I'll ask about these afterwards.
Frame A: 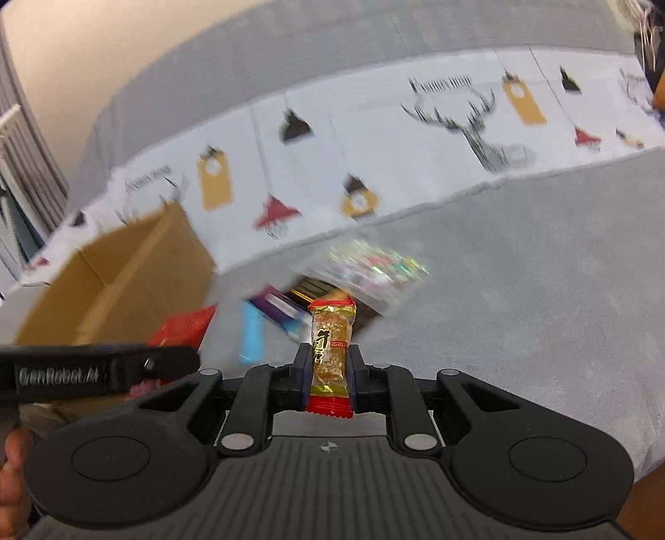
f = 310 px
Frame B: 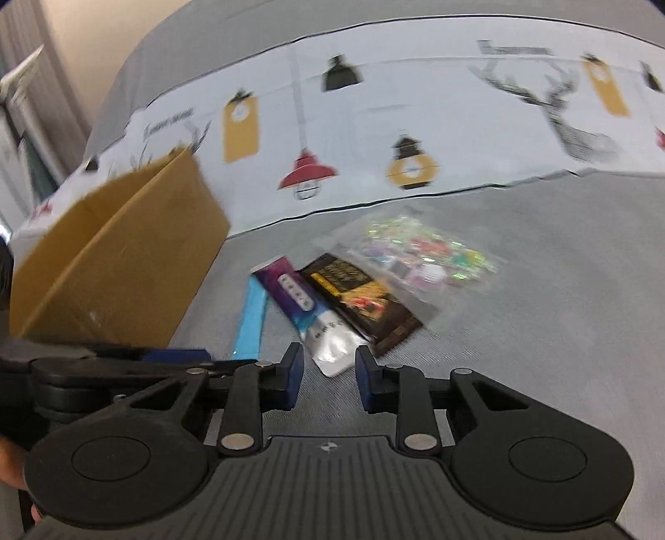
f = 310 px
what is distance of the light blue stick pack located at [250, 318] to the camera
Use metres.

0.266 meters from the camera.

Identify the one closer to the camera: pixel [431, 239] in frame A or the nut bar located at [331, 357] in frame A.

The nut bar located at [331, 357] in frame A is the nearer one.

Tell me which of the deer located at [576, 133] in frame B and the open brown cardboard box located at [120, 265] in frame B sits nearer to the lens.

The open brown cardboard box is nearer.

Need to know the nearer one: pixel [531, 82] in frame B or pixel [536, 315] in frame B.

Pixel [536, 315] in frame B is closer to the camera.

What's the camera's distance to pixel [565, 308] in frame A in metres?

It's 0.232 meters away.

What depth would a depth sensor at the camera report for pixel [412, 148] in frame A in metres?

Approximately 0.467 meters.

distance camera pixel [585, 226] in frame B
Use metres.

The camera is 0.222 meters from pixel [585, 226] in frame B.

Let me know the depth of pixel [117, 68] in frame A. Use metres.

Estimated at 0.588 meters.

